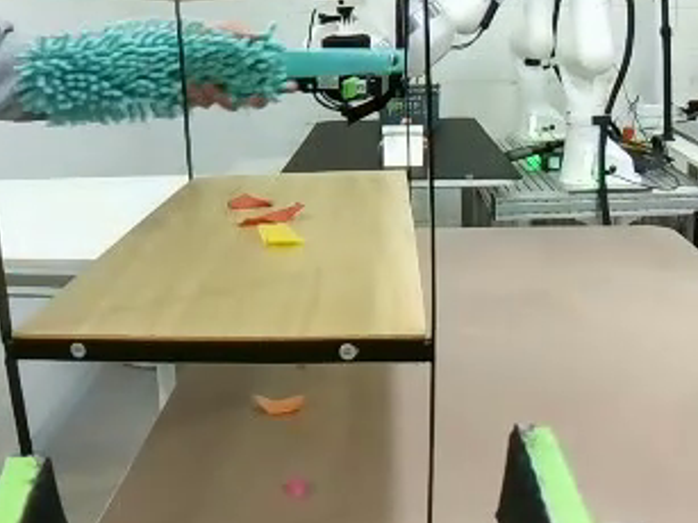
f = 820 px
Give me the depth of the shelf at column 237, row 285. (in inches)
17.1 in.

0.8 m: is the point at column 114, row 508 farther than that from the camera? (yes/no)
No.

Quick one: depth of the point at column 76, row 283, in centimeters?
43.8 cm.

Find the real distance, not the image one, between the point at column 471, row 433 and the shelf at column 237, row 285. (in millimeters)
249 mm.

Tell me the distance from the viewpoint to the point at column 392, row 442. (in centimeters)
58.8 cm.

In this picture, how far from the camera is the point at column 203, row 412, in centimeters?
63.3 cm.

